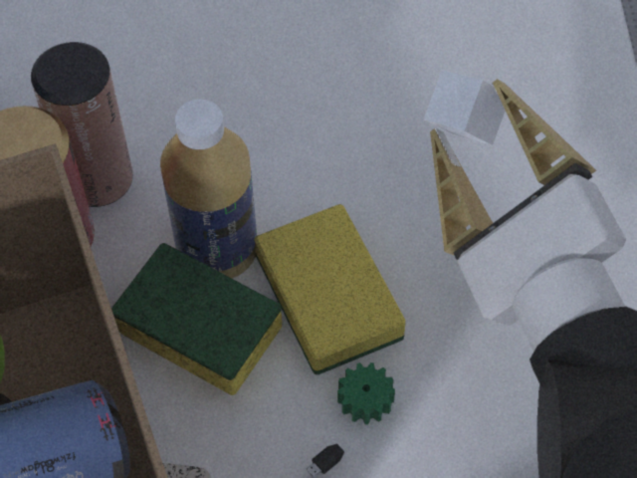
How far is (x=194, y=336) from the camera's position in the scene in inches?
37.31

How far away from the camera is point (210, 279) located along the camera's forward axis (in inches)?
38.20

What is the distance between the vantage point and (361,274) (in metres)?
0.976

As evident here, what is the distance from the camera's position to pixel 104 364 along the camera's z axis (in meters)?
0.967

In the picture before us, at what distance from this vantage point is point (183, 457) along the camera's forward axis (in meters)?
0.936

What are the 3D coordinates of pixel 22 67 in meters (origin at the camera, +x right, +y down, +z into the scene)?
(-0.234, -0.135, 1.107)

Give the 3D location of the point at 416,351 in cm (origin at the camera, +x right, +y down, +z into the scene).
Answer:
(6.8, 7.8, 97.5)

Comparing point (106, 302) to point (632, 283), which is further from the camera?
point (632, 283)

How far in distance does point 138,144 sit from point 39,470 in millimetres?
333

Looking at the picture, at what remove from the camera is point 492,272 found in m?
0.872

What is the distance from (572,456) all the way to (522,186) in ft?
1.075

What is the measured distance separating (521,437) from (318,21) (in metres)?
0.385

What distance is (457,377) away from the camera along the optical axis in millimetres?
964

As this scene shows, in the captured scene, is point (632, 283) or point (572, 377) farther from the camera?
point (632, 283)

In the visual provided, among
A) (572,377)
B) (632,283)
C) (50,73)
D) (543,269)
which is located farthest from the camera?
(632,283)

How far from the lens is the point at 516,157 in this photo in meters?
1.057

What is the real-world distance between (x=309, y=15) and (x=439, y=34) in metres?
0.106

